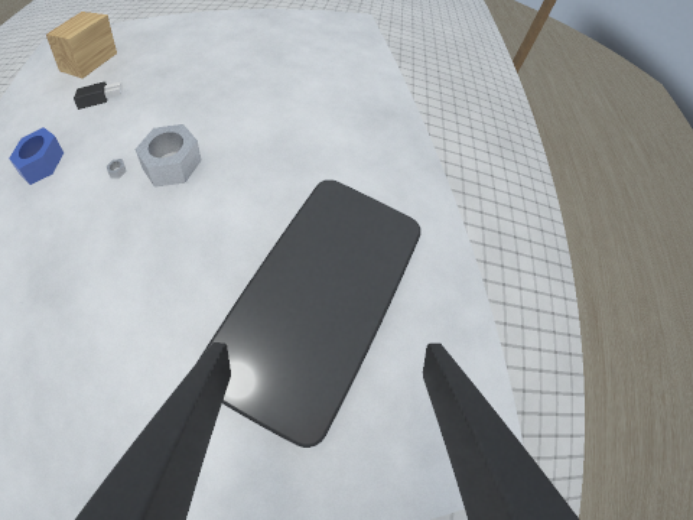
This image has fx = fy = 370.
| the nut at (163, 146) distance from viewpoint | 230 millimeters. |
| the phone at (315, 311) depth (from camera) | 195 millimeters. |
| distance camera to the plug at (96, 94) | 242 millimeters. |
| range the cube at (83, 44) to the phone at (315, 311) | 332 millimeters. |
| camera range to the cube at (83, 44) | 243 millimeters. |
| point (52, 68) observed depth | 272 millimeters. |
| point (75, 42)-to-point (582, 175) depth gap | 1588 millimeters. |
